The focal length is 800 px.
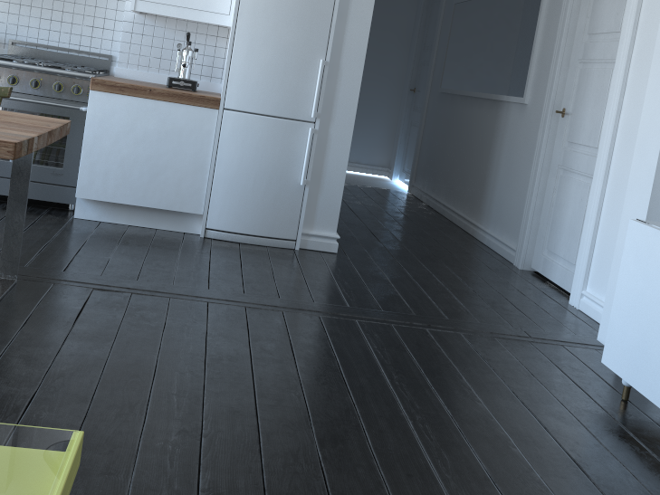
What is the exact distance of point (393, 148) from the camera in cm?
996

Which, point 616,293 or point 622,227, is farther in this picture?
point 622,227

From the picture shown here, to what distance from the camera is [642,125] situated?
3.93 m

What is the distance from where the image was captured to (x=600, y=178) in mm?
4659

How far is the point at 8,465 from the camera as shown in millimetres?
7967

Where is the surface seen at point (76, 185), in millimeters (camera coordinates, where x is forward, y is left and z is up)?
(4989, 1600, 393)

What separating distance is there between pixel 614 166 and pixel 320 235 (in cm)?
182

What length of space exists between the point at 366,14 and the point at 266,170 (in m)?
1.17

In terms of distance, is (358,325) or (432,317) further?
(432,317)

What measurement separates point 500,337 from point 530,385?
2.01 feet

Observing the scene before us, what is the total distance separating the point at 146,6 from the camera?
4921mm

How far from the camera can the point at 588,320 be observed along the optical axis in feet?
15.0

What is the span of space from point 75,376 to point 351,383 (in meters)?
0.99

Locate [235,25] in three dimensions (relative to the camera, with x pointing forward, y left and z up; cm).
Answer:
(494, 60, 141)

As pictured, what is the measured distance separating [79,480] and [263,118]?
3.09 metres

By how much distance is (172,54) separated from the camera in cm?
537

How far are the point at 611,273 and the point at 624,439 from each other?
4.30 feet

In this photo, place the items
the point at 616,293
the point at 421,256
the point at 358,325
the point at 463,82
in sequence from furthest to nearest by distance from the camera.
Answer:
the point at 463,82, the point at 421,256, the point at 358,325, the point at 616,293

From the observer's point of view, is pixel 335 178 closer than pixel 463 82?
Yes

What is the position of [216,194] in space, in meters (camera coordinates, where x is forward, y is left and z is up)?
(4.93, 0.70, 0.33)

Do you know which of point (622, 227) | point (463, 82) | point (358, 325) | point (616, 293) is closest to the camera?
point (616, 293)

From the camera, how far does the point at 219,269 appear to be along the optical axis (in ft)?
14.2

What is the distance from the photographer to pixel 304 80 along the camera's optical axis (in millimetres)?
4834
